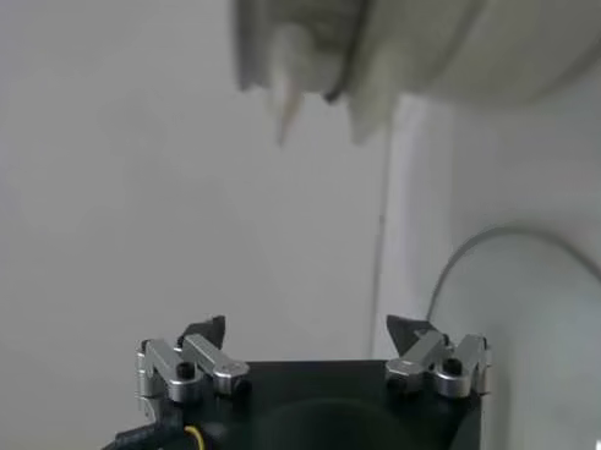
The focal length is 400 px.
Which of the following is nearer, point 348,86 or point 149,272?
point 348,86

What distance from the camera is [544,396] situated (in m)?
0.273

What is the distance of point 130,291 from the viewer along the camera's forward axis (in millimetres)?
602

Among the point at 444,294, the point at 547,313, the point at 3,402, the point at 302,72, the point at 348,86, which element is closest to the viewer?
the point at 302,72

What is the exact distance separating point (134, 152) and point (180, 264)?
0.184m

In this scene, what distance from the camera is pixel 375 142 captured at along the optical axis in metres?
0.641

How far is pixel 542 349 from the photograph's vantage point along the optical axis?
27.8cm

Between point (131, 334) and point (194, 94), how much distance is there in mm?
378

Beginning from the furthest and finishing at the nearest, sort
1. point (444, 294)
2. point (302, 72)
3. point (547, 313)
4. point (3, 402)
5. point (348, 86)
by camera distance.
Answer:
point (3, 402) → point (444, 294) → point (547, 313) → point (348, 86) → point (302, 72)

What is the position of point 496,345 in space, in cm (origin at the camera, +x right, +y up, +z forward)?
(15.8, -9.7, 32.8)

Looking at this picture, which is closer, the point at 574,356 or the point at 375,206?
the point at 574,356

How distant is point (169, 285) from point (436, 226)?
39.6 cm

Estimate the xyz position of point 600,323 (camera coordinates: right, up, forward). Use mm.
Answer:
(173, -57, 236)

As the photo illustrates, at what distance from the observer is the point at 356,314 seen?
64.8cm

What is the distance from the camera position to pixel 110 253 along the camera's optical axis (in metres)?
0.597

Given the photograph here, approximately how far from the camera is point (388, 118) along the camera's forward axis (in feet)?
0.763

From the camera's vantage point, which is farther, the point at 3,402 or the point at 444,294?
the point at 3,402

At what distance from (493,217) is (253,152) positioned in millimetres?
374

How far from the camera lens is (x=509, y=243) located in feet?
1.067

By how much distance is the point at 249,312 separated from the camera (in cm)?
62.6

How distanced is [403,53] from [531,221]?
167mm

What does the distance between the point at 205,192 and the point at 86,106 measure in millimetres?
215

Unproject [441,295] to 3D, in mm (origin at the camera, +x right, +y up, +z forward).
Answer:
(148, -74, 430)
